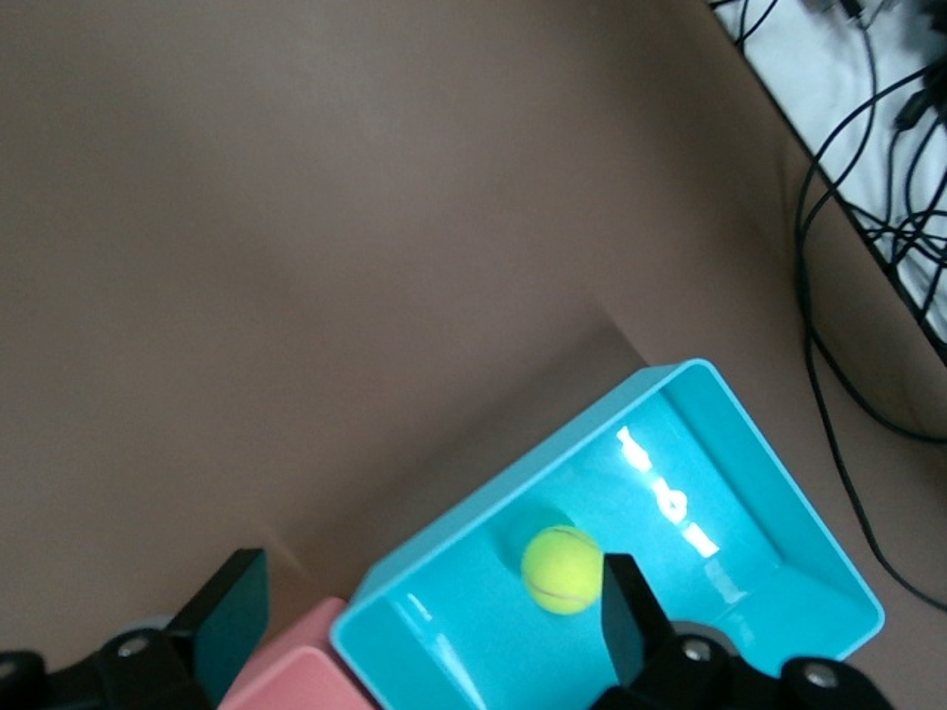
You point straight at the pink bin at (293, 673) after moving 11.3 cm to the left and 18.2 cm down.
In the gripper's forward direction, the gap from the tips to the yellow-green tennis ball at (560, 558) measures 24.8 cm.
Measured along the approach axis, the fingertips are short of the blue bin at (666, 472) by 32.0 cm.
The forward distance from the fingertips along the approach axis to the pink bin at (293, 673) is 20.6 cm.
